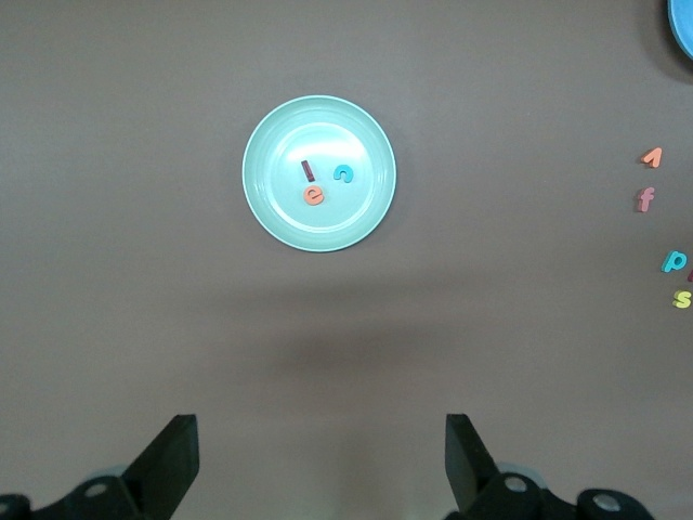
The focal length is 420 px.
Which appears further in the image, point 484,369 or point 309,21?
point 484,369

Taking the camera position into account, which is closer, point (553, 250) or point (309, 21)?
point (309, 21)

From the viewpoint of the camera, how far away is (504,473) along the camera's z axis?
11.3 centimetres

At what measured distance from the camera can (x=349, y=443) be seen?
63.0 centimetres

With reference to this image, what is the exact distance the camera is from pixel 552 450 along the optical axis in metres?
0.636

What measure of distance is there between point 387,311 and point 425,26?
14.89 inches

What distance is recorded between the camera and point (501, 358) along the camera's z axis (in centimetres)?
61.0

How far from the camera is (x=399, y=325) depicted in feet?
1.967

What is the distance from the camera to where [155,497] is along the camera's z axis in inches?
4.63

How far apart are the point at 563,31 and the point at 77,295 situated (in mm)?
744

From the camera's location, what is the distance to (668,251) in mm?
586

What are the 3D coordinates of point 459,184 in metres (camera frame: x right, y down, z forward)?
(0.148, -0.108, 0.567)

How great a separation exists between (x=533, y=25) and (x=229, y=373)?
625mm

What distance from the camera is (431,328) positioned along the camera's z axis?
60.1 cm

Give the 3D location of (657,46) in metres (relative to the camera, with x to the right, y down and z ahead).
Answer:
(0.398, -0.283, 0.539)

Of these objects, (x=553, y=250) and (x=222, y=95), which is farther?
(x=553, y=250)

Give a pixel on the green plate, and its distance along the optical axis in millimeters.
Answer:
(271, 140), 546 millimeters

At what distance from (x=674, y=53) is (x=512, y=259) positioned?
1.088 feet
